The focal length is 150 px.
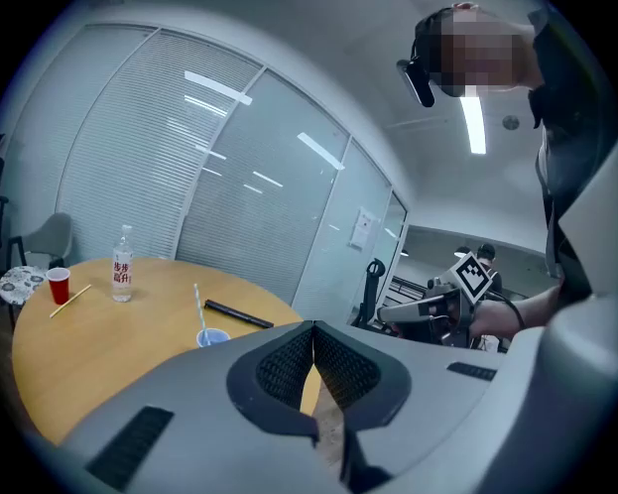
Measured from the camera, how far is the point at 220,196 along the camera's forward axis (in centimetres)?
92.5

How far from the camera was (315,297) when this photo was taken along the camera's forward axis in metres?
1.62

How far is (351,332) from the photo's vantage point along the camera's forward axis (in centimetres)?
8.9

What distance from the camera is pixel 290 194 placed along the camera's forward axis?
1.21 m

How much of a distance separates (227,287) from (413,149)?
3.29 metres

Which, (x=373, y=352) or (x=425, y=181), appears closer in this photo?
(x=373, y=352)

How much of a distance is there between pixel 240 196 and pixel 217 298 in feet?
2.40

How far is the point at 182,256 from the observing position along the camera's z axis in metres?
0.85

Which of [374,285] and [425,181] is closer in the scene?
[374,285]

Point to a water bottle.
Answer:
(121, 277)

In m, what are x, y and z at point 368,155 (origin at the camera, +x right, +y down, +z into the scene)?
(0.725, -1.128, 1.595)

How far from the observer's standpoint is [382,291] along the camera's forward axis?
2.57m

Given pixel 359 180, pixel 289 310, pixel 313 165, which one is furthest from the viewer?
pixel 359 180

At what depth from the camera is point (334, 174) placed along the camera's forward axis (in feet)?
4.64

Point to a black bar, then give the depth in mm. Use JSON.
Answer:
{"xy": [239, 314], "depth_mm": 471}

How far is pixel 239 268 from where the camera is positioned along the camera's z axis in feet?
3.62

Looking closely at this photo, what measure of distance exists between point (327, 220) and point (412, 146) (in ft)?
7.44

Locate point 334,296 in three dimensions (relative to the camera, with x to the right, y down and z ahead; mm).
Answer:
(320, 614, 1801)

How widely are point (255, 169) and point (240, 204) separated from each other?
290mm
